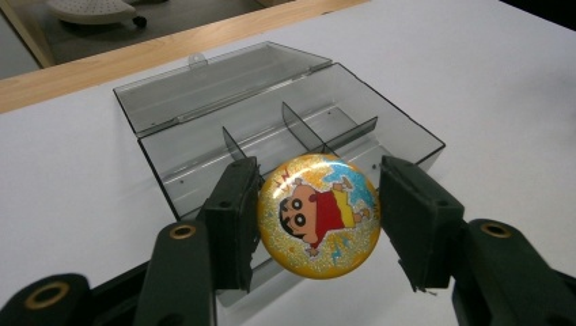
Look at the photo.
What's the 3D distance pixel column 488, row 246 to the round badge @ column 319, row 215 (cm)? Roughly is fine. 4 centimetres
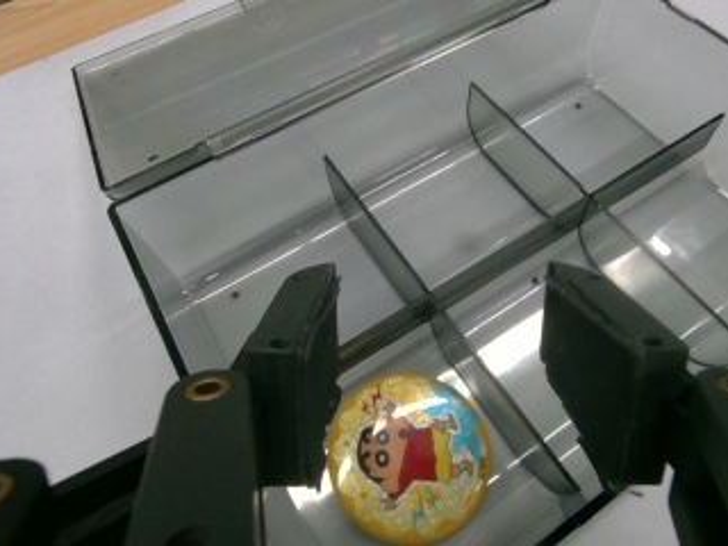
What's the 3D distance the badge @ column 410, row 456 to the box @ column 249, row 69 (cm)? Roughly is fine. 18 centimetres
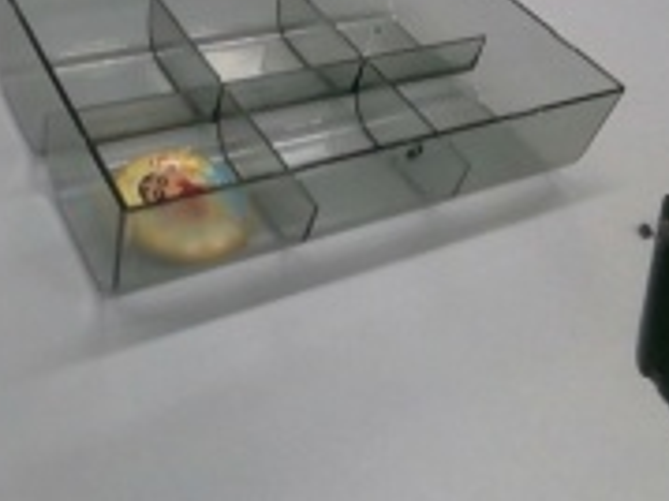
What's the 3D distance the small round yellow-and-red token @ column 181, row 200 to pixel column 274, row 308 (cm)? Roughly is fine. 6 centimetres
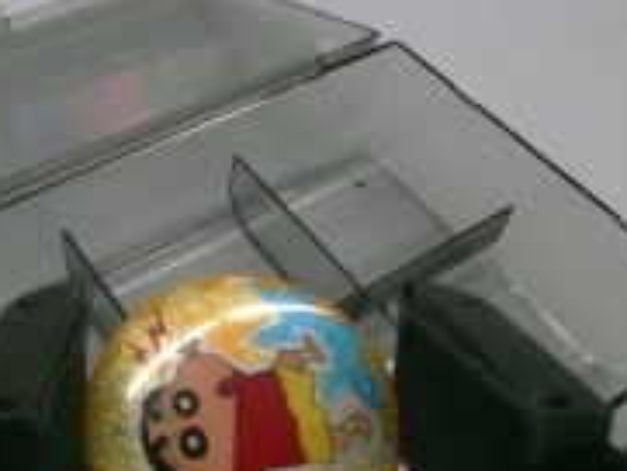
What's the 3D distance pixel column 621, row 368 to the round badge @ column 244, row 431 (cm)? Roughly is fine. 18 centimetres
